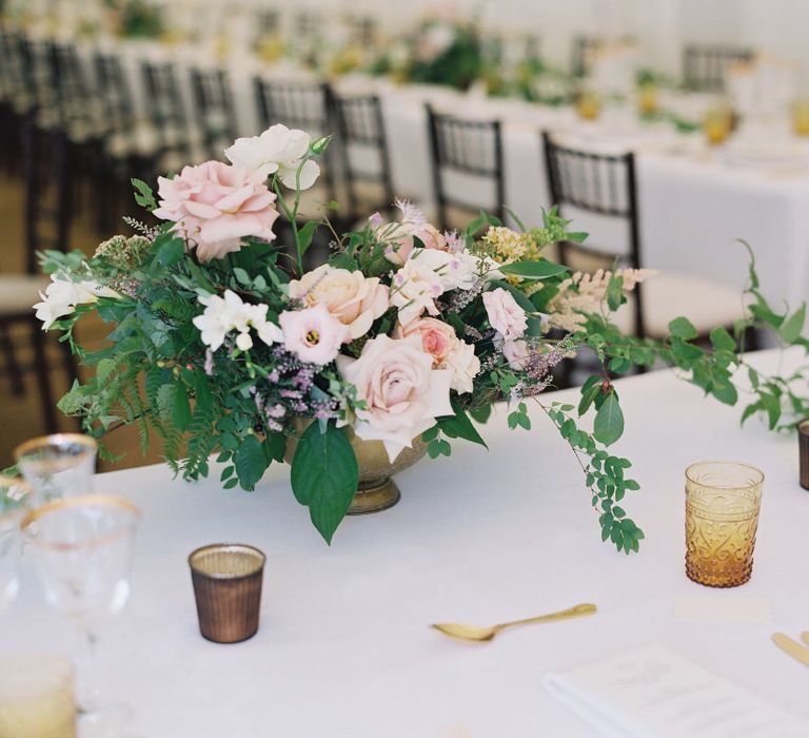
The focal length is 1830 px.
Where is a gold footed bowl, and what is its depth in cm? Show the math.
Pixel: (372, 470)
Endpoints: (287, 442), (400, 492)
Apparent span = √((400 - 287)² + (492 - 442)²) = 124 px
True span ≈ 13.2 cm
Depth = focal length · true span / apparent span = 1830 · 13.2 / 124 = 194.8 cm
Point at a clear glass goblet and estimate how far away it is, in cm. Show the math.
Pixel: (85, 583)
Endpoints: (79, 497), (100, 735)
Apparent span = √((100 - 79)² + (735 - 497)²) = 239 px
True span ≈ 18.6 cm
Depth = focal length · true span / apparent span = 1830 · 18.6 / 239 = 142.4 cm
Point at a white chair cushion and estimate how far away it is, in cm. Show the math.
Pixel: (683, 303)
Endpoints: (614, 314), (742, 298)
Apparent span = √((742 - 614)² + (314 - 298)²) = 129 px
True span ≈ 25.4 cm
Depth = focal length · true span / apparent span = 1830 · 25.4 / 129 = 360.3 cm
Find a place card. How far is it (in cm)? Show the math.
Pixel: (724, 608)
Endpoints: (674, 607), (771, 610)
Apparent span = √((771 - 674)² + (610 - 607)²) = 97 px
True span ≈ 9.1 cm
Depth = focal length · true span / apparent span = 1830 · 9.1 / 97 = 171.7 cm
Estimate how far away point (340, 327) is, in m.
1.741
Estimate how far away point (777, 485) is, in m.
2.011
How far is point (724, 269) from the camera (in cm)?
384.1
